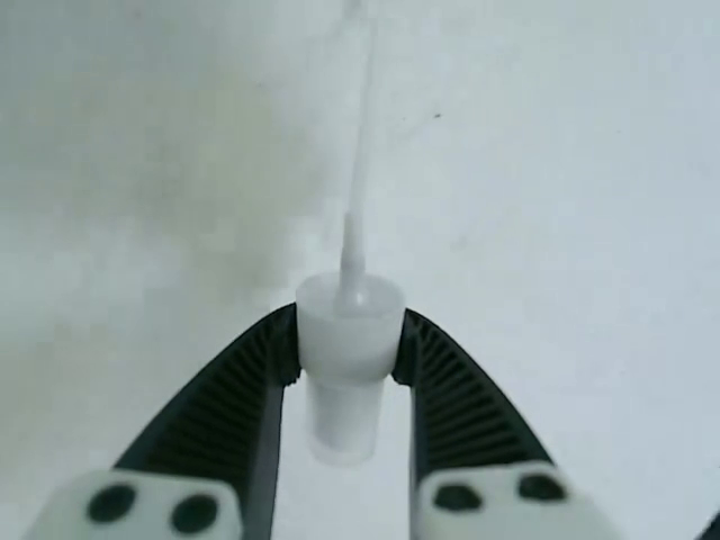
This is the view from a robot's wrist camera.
Input: How far is the table seen at (540, 135) from where the picture was taken? Round it.
Output: Roughly 0.18 m
Input: In three-dimensional space, how far apart are the surface at (127, 45) and the surface at (578, 95)? Round it.
Output: Roughly 0.15 m
Input: How far does the camera sit from the surface at (342, 113)? Round it.
Output: Roughly 0.16 m
